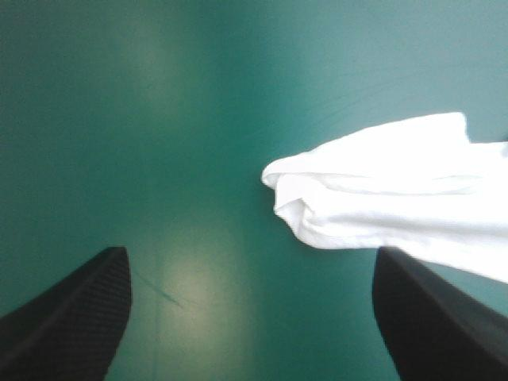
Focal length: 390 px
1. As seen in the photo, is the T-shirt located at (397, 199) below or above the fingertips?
The T-shirt located at (397, 199) appears above the fingertips in the photo.
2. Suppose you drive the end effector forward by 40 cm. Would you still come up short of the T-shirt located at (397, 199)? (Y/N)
N
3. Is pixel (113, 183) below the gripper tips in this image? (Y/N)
N.
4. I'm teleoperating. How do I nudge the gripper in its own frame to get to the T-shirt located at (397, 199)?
Shift 10.6 cm to the right, 4.9 cm down and 15.7 cm forward.
